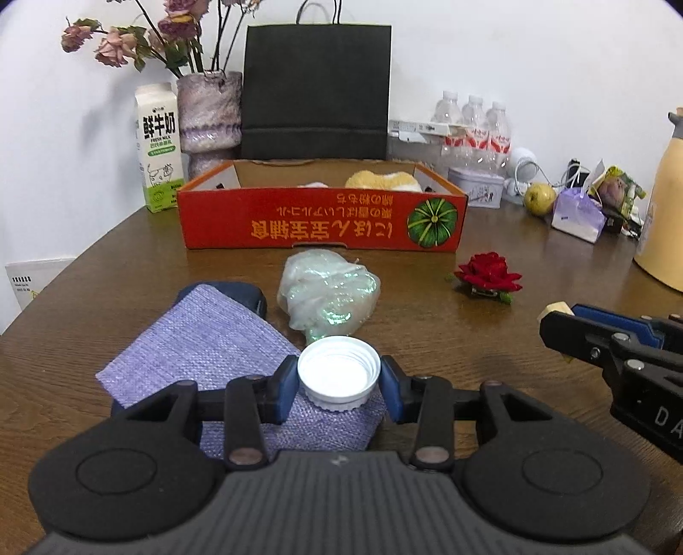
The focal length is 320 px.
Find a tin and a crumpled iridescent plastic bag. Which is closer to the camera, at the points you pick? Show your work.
Tin: pixel (476, 185), depth ≈ 54.6 cm
Crumpled iridescent plastic bag: pixel (326, 292), depth ≈ 18.9 cm
Comparison: 18.9 < 54.6
Closer: crumpled iridescent plastic bag
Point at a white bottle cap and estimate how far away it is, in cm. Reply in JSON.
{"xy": [339, 371], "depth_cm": 14.8}
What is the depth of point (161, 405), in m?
0.08
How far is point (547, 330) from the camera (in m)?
0.13
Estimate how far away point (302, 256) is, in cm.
21.2
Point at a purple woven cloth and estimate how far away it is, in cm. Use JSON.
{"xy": [205, 350], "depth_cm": 15.6}
